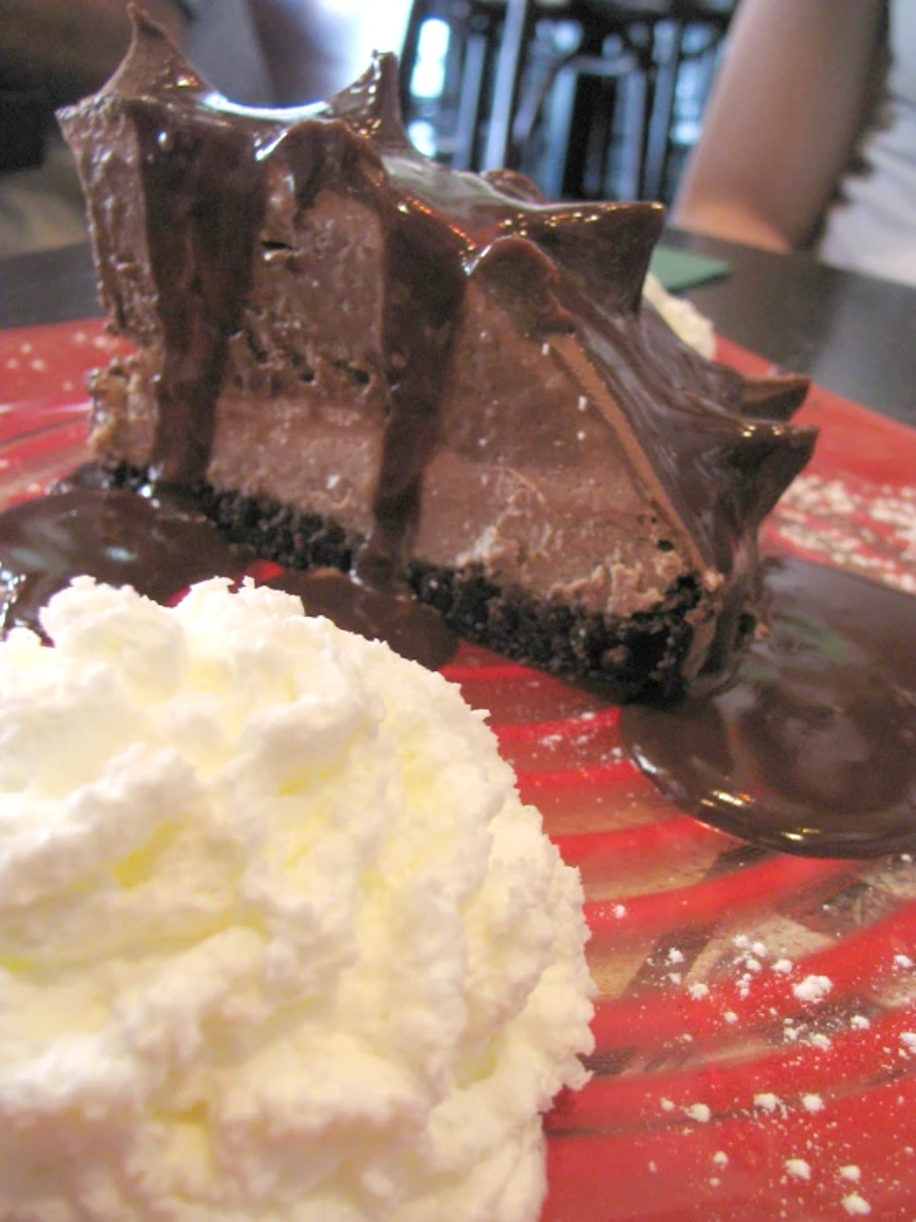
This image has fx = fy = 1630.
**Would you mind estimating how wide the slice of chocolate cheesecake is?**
around 6.5 centimetres

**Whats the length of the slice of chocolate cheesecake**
around 12.5 centimetres

